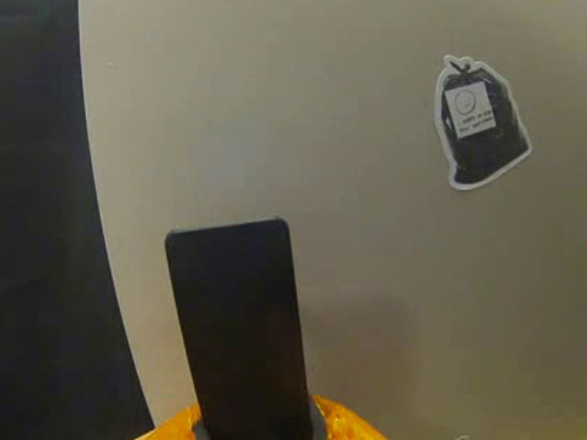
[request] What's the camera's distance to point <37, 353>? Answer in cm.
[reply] approximately 57.9cm
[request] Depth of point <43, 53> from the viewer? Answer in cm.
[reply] approximately 60.1cm
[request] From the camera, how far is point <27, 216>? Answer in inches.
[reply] approximately 23.2in
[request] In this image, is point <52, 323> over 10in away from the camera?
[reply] yes
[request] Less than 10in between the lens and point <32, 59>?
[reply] no
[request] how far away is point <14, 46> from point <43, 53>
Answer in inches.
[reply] approximately 2.0in
